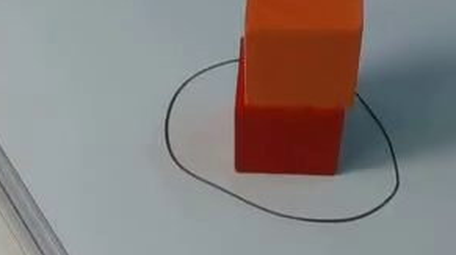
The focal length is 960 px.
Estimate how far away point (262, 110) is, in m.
0.443
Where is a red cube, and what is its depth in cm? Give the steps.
Position in the image: (278, 138)
Opposite edges: (235, 107), (343, 110)
Span in the image = sqrt((343 - 235)^2 + (110 - 107)^2) = 108 px
Real span ≈ 4.9 cm
Distance from the camera = focal length * real span / span in the image = 960 * 4.9 / 108 = 43.6 cm
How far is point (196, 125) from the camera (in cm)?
50.5
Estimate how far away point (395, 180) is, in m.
0.472
